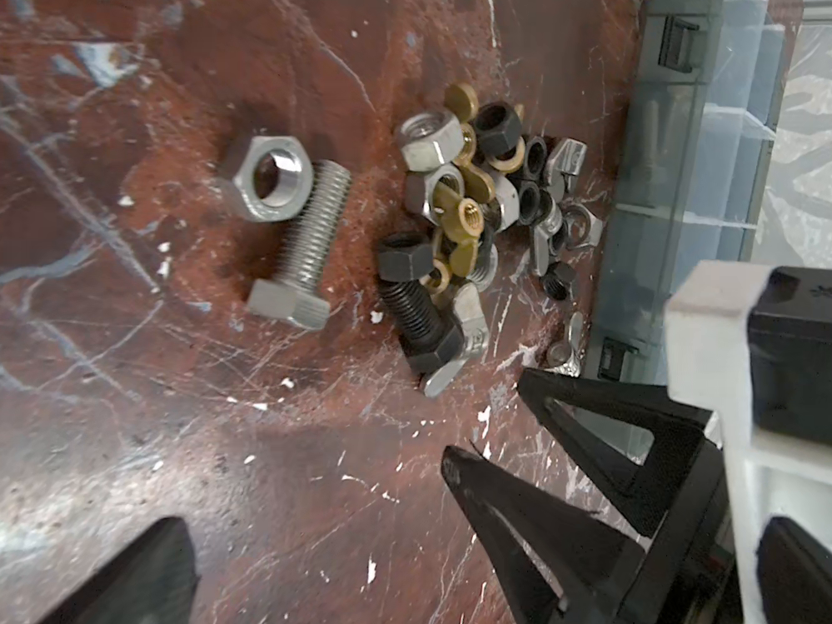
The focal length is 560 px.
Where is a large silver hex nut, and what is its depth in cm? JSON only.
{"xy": [275, 154], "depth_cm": 16.9}
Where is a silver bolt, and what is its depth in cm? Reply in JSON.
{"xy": [286, 300], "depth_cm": 16.6}
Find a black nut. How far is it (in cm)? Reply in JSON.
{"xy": [408, 247], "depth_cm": 20.9}
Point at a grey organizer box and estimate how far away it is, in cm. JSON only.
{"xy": [696, 77], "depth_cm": 33.7}
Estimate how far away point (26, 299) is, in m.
0.133
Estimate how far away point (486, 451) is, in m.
0.309
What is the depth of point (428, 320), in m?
0.224
